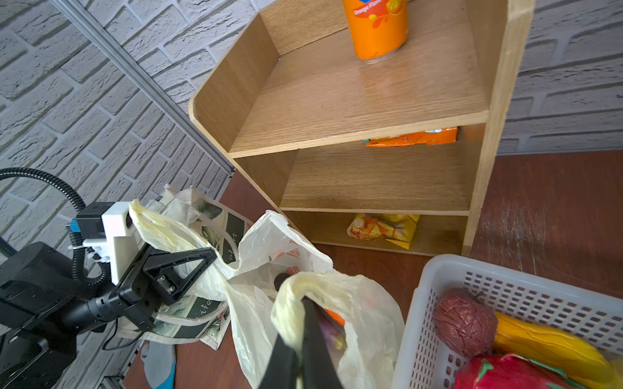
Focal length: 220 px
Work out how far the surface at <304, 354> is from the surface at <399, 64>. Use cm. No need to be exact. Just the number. 29
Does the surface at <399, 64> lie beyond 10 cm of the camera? Yep.
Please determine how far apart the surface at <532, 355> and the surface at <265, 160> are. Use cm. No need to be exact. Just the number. 45
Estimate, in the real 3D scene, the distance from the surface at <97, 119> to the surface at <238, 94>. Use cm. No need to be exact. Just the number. 53
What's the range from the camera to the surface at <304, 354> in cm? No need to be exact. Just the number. 7
